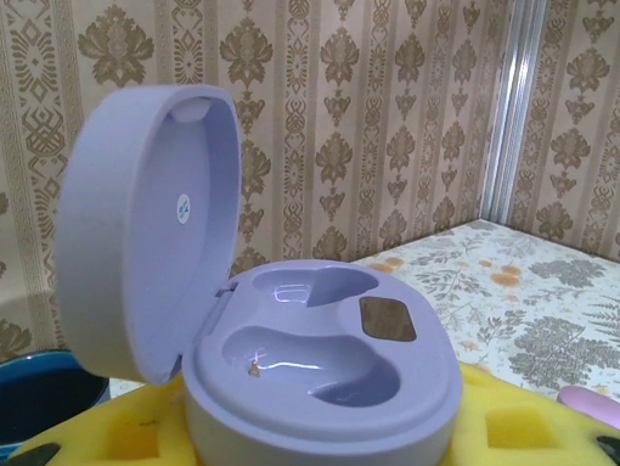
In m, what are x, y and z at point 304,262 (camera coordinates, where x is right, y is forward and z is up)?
(-0.001, 0.100, -0.006)

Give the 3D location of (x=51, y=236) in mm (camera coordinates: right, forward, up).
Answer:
(-246, 453, -3)

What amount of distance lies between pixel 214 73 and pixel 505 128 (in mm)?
610

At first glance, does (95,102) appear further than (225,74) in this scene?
No

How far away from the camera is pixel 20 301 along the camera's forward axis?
45.3 centimetres

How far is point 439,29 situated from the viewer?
0.713 m

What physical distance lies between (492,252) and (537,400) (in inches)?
29.65

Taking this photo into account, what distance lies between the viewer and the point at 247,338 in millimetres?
74

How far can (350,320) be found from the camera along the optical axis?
77mm

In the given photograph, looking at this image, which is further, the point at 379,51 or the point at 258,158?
the point at 379,51

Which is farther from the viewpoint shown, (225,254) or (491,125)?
(491,125)

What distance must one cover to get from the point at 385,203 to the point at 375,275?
2.206 ft

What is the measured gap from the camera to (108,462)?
0.060 meters

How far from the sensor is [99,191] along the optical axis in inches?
2.08

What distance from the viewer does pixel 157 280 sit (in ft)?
0.245

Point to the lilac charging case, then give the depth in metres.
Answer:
[314, 371], 0.072 metres

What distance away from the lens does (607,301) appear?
632mm

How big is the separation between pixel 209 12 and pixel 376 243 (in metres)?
0.435
